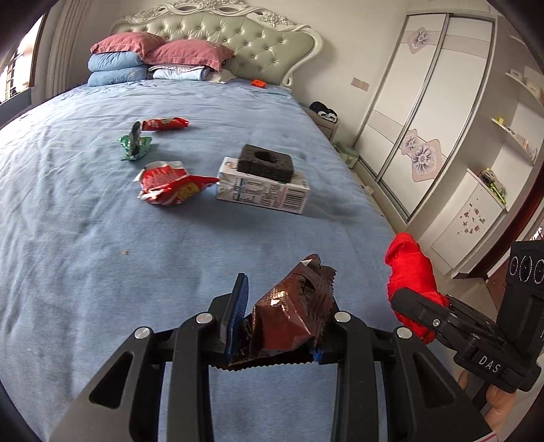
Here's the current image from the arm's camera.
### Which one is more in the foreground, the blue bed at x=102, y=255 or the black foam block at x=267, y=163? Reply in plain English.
The blue bed, I think.

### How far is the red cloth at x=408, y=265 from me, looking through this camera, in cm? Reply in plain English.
13.5 cm.

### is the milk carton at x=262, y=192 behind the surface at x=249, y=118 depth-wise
No.

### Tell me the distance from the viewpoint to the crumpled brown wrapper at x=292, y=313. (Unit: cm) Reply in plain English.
About 7.6 cm.

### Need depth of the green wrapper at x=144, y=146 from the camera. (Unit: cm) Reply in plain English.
Depth: 28.2 cm.

